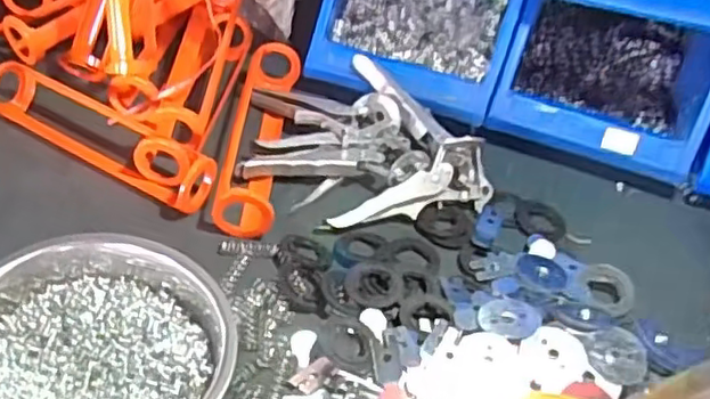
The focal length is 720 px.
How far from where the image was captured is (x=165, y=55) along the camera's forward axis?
0.809 m

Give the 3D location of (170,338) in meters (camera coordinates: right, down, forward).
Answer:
(-0.128, 0.096, 0.480)

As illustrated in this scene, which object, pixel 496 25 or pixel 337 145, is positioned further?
pixel 496 25

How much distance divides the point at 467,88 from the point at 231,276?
33.6 cm

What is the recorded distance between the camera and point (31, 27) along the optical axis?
28.88 inches

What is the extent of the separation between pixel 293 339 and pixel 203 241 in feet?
0.426

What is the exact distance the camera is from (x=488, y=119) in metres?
0.768

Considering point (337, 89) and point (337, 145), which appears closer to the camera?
point (337, 145)

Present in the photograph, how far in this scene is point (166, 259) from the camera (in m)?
0.495

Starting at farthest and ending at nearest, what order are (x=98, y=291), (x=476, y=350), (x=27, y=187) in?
(x=27, y=187) → (x=476, y=350) → (x=98, y=291)

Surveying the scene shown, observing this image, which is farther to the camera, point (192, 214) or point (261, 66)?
point (261, 66)

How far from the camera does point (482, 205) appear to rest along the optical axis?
708mm

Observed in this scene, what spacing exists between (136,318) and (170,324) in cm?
2.6

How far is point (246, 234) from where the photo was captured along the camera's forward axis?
2.055 feet

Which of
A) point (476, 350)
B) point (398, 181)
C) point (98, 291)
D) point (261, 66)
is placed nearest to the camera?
point (98, 291)

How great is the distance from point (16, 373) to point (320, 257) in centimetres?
27.7

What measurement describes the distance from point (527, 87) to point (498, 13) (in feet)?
0.389

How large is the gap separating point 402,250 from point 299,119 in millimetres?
180

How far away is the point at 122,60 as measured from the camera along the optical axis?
691mm

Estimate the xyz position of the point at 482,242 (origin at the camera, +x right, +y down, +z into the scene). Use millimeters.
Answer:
(112, 40, 672)

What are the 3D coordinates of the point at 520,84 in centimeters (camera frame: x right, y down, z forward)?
(18.4, -12.9, 87.9)

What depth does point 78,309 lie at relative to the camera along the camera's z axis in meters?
0.488

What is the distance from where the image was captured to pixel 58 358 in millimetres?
466
